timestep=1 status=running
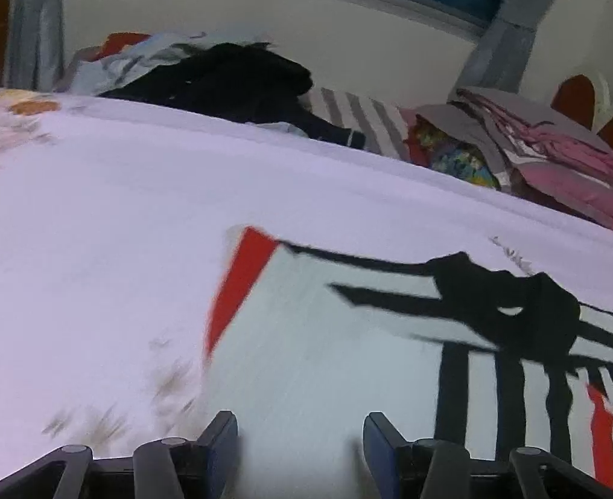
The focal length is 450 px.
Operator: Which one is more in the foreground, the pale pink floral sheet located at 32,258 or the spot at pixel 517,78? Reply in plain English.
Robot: Going with the pale pink floral sheet located at 32,258.
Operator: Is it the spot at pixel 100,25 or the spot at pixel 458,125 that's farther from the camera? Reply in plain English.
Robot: The spot at pixel 100,25, it's more distant.
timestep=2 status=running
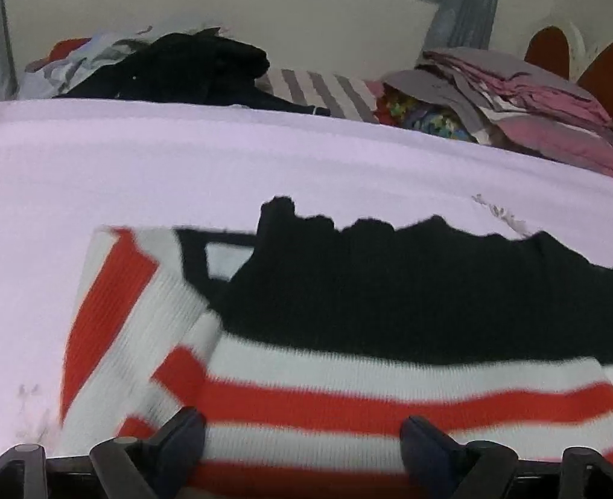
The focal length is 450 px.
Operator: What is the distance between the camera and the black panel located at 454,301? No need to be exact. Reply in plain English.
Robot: Around 225 mm.
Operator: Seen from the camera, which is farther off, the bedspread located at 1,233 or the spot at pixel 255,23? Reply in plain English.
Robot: That's the spot at pixel 255,23.
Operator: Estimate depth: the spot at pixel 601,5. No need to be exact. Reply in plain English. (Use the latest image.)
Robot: The spot at pixel 601,5 sits about 1245 mm away.
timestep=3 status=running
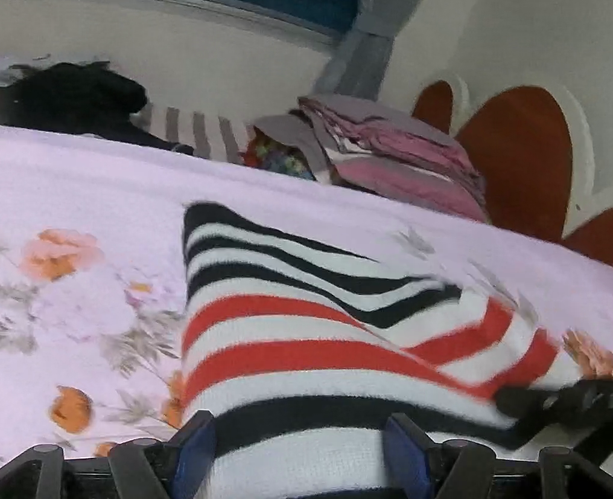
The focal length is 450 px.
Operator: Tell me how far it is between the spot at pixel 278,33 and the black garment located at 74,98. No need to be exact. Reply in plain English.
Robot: Around 981 mm.
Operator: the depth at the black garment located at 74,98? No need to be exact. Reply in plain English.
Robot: Looks like 1010 mm.
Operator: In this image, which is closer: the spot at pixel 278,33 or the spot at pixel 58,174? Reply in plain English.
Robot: The spot at pixel 58,174 is nearer the lens.
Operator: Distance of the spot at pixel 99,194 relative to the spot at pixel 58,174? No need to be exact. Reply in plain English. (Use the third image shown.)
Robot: About 54 mm apart.
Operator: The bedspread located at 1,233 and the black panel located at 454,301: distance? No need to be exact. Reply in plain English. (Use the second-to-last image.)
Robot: Best guess: 261 mm.
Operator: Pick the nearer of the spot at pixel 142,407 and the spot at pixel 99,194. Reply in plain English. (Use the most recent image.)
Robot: The spot at pixel 142,407, by the look of it.
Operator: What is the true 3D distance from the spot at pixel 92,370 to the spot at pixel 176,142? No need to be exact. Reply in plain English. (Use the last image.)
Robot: Around 1254 mm.
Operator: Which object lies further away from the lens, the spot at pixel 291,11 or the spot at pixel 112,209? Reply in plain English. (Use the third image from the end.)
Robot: I think the spot at pixel 291,11.
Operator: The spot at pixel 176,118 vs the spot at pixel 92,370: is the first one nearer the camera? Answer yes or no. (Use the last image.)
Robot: no
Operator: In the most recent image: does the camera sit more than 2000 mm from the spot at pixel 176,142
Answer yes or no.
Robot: no
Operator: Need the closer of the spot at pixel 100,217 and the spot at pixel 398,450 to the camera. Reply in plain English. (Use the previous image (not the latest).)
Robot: The spot at pixel 398,450 sits closer.
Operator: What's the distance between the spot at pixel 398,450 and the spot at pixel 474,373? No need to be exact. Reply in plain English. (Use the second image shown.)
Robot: I get 58 mm.
